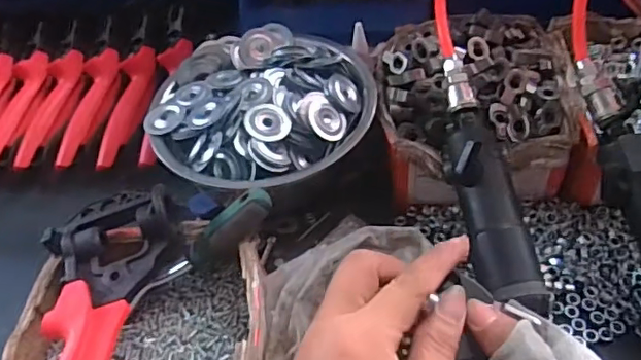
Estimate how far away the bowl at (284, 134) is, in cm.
50.5
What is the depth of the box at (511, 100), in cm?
48.1
